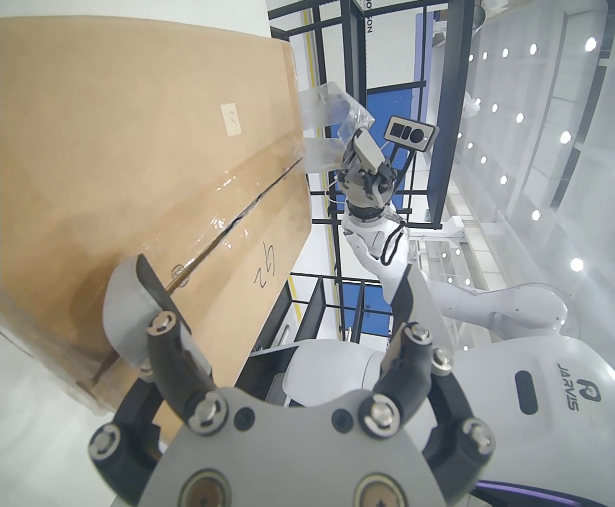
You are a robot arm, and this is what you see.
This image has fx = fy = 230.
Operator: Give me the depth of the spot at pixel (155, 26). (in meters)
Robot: 0.104 meters
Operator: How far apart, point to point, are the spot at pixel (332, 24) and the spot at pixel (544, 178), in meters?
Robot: 4.507 meters
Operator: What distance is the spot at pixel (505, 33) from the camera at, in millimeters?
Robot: 3525 millimeters
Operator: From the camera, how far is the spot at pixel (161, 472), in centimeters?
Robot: 4.5 centimeters
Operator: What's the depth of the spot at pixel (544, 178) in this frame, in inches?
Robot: 130.9 inches
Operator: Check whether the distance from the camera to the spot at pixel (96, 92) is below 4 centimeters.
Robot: No
